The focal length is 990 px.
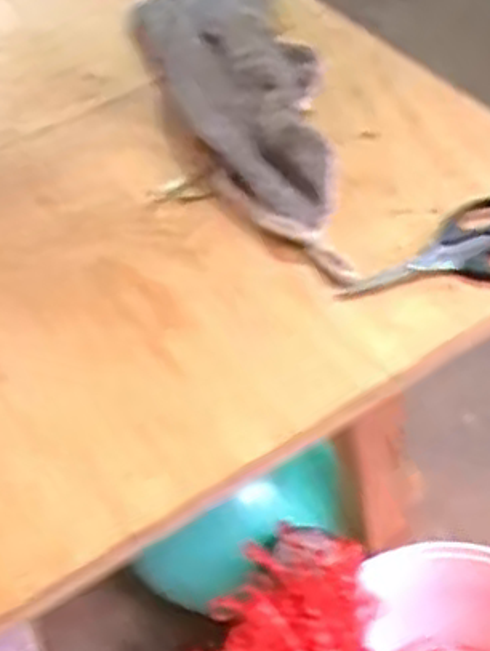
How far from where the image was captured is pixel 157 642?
950 mm

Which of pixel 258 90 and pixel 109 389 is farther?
pixel 258 90

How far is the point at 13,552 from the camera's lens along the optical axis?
43.4cm

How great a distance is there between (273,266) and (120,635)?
540mm

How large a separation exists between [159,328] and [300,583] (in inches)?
11.44

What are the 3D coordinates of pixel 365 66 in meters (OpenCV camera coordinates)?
(0.089, -0.187, 0.729)

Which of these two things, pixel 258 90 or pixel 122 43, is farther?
pixel 122 43

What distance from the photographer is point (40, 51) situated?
763 millimetres

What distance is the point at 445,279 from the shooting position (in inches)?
20.76

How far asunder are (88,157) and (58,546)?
0.286 meters

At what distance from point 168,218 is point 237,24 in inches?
7.35

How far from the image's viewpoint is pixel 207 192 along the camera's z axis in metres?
0.610

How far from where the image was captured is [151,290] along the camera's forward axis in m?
0.549

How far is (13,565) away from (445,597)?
1.674 feet

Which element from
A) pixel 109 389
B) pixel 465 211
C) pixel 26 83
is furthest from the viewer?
pixel 26 83

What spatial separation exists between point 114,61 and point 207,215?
198mm

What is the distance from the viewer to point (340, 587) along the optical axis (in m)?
0.684

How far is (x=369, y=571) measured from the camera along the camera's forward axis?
80.9 cm

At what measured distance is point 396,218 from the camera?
0.571m

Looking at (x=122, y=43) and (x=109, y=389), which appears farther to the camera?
(x=122, y=43)

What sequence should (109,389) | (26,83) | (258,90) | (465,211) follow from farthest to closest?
(26,83) → (258,90) → (465,211) → (109,389)

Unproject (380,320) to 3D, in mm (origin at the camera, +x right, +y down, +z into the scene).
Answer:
(71, -2, 511)

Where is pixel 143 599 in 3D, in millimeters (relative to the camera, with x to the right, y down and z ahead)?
(-99, 269, 966)
